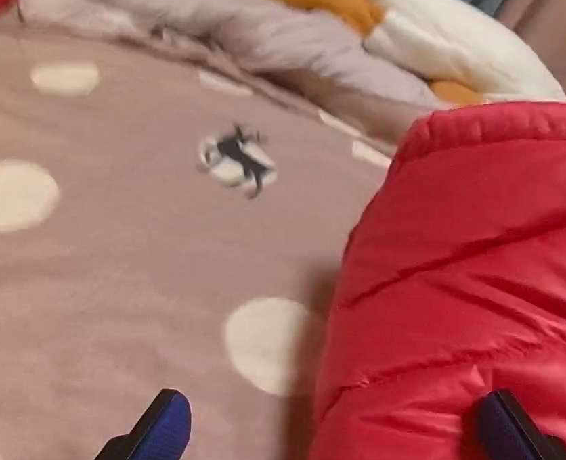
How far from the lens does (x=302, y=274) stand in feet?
0.854

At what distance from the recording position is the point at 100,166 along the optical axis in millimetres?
254

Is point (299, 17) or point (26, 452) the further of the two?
point (299, 17)

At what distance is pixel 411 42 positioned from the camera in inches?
24.02

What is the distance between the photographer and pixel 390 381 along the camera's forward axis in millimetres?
116

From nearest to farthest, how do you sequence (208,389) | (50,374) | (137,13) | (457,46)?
(50,374) < (208,389) < (137,13) < (457,46)

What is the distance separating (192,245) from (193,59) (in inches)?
12.14

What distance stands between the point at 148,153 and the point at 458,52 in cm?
55.0

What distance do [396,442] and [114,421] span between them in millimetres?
107

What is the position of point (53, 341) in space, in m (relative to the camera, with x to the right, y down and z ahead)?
(-0.100, 0.043, 0.155)

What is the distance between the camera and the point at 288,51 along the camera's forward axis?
0.489 meters

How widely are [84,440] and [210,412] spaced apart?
5.6cm

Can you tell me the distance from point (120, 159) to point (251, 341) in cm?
15.5

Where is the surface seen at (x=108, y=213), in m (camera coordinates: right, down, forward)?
(-0.100, -0.012, 0.227)

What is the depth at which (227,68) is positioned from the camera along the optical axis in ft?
1.520

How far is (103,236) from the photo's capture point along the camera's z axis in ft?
0.695

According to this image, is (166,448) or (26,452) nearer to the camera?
(166,448)

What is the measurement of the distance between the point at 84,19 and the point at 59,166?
1.022 ft

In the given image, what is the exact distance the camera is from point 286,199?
316 mm

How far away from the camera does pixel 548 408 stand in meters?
0.090

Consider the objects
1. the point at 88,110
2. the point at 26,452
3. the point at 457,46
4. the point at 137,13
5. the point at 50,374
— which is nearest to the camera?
the point at 26,452

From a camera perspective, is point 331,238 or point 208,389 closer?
point 208,389

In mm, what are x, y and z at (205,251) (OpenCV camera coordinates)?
(-45, 12, 238)
